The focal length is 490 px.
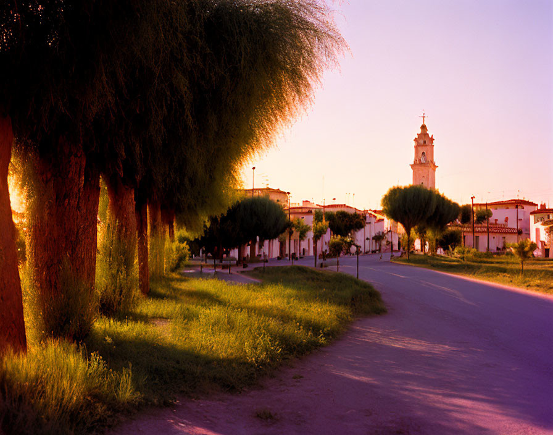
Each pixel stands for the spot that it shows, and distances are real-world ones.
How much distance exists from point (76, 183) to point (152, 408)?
3.85 meters

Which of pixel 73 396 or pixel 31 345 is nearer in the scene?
pixel 73 396

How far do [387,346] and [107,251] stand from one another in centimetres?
617

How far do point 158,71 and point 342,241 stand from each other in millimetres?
33659

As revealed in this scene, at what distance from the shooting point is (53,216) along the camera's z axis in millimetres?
7352

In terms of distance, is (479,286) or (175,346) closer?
(175,346)

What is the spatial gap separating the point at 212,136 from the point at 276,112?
1.20 meters

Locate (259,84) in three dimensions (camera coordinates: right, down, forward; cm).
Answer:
(-27, -210, 780)

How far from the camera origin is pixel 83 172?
757cm

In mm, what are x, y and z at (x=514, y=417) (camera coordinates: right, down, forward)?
(2691, 2258, 5555)

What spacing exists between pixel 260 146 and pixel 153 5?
410 cm

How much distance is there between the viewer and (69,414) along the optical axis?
428cm

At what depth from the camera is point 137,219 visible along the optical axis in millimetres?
16188

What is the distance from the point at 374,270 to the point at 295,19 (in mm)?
30198

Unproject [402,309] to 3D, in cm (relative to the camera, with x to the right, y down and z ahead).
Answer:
(430, 314, 1673)

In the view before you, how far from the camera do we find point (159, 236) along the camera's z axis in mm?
18516

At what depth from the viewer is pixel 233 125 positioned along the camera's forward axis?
8336mm

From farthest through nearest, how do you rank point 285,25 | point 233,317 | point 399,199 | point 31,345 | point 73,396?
1. point 399,199
2. point 233,317
3. point 285,25
4. point 31,345
5. point 73,396

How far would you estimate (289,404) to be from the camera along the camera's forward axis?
5.86 meters

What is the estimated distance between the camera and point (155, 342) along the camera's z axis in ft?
25.0

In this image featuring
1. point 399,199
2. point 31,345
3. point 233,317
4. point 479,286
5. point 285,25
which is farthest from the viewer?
point 399,199

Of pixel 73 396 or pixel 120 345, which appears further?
pixel 120 345

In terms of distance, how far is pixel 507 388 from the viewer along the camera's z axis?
6.85 m
